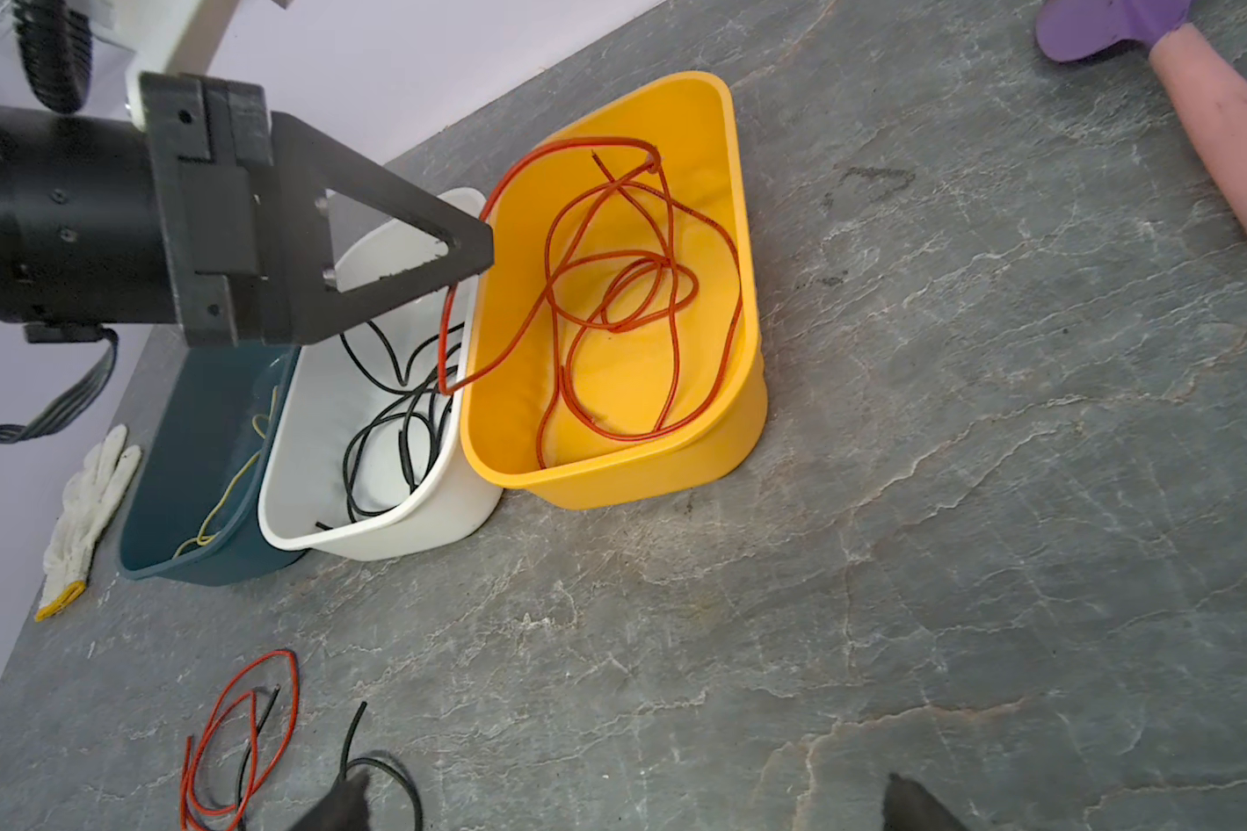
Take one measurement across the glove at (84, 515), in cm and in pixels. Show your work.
Actual span ≈ 21.8 cm
Edge pixels: (40, 620), (123, 425)
Span in pixels = √((123 - 40)² + (620 - 425)²) = 212 px
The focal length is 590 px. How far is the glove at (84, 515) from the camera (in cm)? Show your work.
Depth = focal length · actual span / span in pixels = 590 · 21.8 / 212 = 60.7 cm
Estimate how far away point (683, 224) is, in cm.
38.9
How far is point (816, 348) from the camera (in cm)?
31.3
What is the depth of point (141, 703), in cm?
46.9
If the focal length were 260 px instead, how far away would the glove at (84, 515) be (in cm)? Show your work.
Depth = focal length · actual span / span in pixels = 260 · 21.8 / 212 = 26.7 cm
